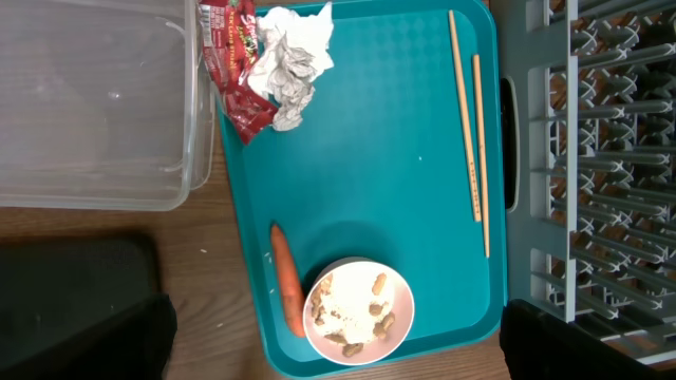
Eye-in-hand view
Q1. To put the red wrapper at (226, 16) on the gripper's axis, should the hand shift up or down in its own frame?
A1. up

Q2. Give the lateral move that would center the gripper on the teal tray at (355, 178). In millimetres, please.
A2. right: 19 millimetres

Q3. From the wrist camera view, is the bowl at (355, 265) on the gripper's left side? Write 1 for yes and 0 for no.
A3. 0

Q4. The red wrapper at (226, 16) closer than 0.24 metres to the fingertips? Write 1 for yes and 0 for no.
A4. 0

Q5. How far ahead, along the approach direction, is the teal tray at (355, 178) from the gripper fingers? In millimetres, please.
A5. around 281 millimetres

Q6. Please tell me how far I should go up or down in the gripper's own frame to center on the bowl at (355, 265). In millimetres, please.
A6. down: 175 millimetres

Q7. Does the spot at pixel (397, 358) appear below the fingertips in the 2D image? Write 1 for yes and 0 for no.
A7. 1

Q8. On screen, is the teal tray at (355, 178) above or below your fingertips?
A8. above

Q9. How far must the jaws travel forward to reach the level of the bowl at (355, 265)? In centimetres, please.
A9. around 24.1 centimetres

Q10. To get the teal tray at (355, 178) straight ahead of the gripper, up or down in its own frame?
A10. down

